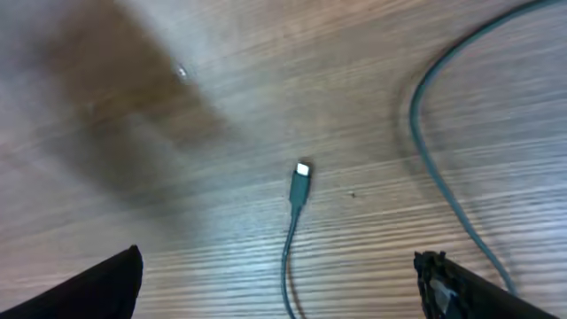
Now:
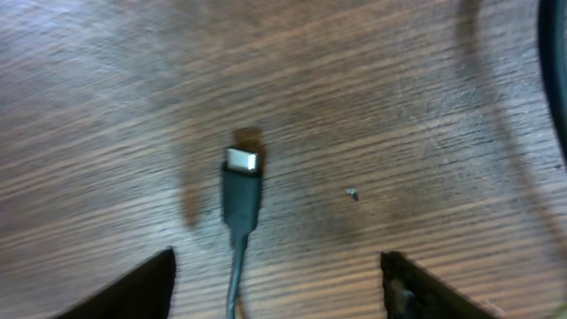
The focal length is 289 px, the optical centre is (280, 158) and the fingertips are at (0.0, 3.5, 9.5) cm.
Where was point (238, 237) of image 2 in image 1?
[294, 210]
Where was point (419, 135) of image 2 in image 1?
[380, 167]
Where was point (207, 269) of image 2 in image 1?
[275, 232]
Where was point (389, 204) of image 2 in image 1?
[370, 202]
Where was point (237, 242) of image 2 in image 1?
[294, 213]
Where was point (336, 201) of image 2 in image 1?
[344, 197]
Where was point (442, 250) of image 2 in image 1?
[403, 235]
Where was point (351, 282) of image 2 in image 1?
[353, 252]
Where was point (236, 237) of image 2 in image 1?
[294, 210]
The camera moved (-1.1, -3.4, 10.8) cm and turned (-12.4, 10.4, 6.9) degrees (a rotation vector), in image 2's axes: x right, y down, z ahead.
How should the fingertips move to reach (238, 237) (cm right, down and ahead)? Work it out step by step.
Match in image 1: (294, 210)
Lens distortion: small
With the camera's turn undone = (294, 210) rotated by (12.4, -10.4, -6.9) degrees = (244, 148)
Parallax in y = 148 − 237 = -89 px
Pixels from centre = 148 − 158 = -10 px
Depth = (focal length × move down − pixels from centre × move ahead) ÷ parallax = (289 × (-3.4) − (-10) × 10.8) ÷ (-89) = (-982.6 − (-108)) ÷ (-89) = -874.6 ÷ (-89) = 9.8 cm
Right of the camera = (x − centre x) × depth ÷ focal length = (238 − 280) × 9.8 ÷ 289 = -1.4 cm
Down from the camera = (y − centre y) × depth ÷ focal length = (237 − 158) × 9.8 ÷ 289 = 2.7 cm
Offset = (right, down, depth) − fingertips = (-1.4, 2.7, 9.8) − (0.0, 3.5, 9.5) = (-1.4, -0.8, 0.3) cm
Between the fingers? maybe
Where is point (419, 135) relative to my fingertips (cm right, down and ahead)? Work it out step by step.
Match in image 1: (380, 167)
Lens distortion: small
With the camera's turn undone = (380, 167) rotated by (12.4, -10.4, -6.9) degrees = (322, 96)
Parallax in x = 322 − 419 = -97 px
Pixels from centre = 322 − 280 = 42 px
Depth = (focal length × move right − pixels from centre × move ahead) ÷ parallax = (289 × (-1.1) − 42 × 10.8) ÷ (-97) = (-317.9 − 453.6) ÷ (-97) = -771.5 ÷ (-97) = 8.0 cm
Right of the camera = (x − centre x) × depth ÷ focal length = (419 − 280) × 8.0 ÷ 289 = 3.8 cm
Down from the camera = (y − centre y) × depth ÷ focal length = (135 − 158) × 8.0 ÷ 289 = -0.6 cm
Offset = (right, down, depth) − fingertips = (3.8, -0.6, 8.0) − (0.0, 3.5, 9.5) = (3.8, -4.1, -1.5) cm
Between the fingers? no
